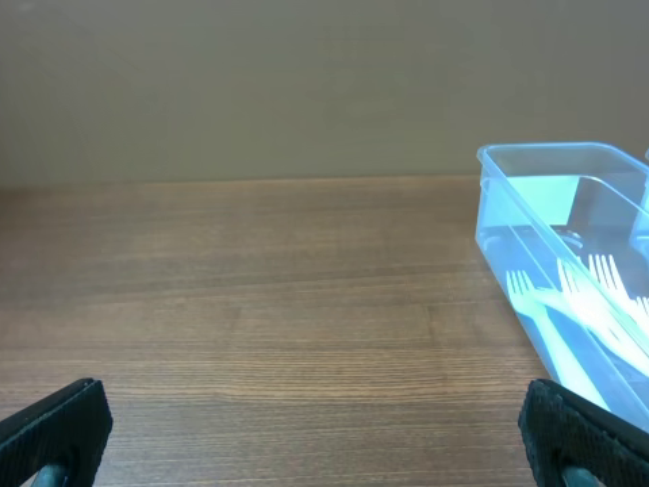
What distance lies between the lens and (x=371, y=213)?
0.535 metres

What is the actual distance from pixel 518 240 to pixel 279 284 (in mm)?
215

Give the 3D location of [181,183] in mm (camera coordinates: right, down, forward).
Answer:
(-206, -87, 631)

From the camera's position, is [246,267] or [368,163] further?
[368,163]

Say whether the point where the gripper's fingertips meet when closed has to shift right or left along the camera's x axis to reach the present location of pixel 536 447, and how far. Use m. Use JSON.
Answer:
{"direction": "right", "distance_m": 0.046}

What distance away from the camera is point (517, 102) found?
574mm

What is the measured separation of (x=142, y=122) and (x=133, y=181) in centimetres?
9.4

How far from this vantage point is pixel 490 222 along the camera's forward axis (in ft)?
1.412

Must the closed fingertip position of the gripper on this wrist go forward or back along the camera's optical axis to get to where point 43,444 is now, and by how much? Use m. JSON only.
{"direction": "back", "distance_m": 0.022}

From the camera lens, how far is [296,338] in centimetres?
35.6

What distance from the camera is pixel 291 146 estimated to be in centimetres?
61.0

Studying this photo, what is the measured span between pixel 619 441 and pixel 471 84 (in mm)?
567

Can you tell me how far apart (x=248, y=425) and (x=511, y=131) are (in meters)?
0.511

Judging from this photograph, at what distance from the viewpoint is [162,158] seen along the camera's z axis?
0.621 metres

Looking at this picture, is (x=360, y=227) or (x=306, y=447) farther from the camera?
(x=360, y=227)

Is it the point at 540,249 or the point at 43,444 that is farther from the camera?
the point at 540,249

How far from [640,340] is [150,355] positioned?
1.056 ft

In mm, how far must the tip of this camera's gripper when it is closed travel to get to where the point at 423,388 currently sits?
236

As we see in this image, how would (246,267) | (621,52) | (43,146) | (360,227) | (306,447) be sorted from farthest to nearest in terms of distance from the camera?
(43,146)
(621,52)
(360,227)
(246,267)
(306,447)

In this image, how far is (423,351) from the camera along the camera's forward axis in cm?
34.1

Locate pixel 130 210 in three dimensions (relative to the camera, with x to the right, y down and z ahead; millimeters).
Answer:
(-251, -43, 563)

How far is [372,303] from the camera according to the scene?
1.280 feet

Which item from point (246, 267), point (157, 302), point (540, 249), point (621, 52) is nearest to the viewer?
point (540, 249)

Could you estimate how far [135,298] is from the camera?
0.405m

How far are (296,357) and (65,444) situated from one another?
26.6 cm

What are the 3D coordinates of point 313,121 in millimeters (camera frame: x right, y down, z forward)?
(-16, -164, 590)

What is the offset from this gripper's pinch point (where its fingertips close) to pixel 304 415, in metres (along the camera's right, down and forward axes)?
(-0.011, 0.081, 0.198)
